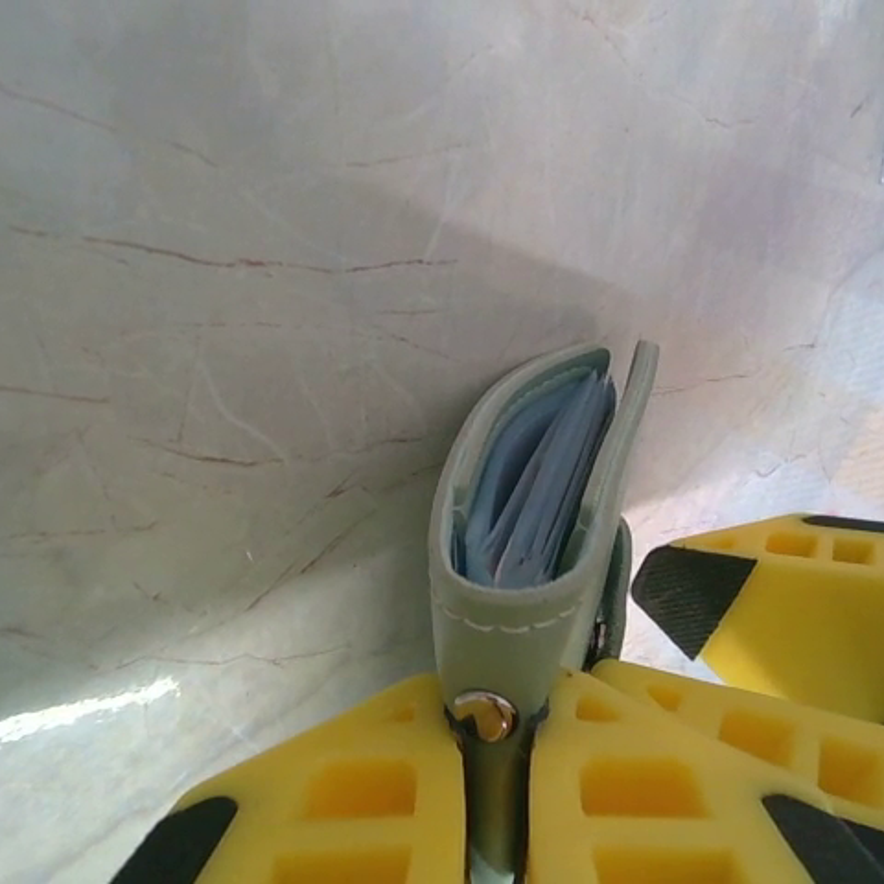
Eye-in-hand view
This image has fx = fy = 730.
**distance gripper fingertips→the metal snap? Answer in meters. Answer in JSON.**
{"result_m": 0.019}

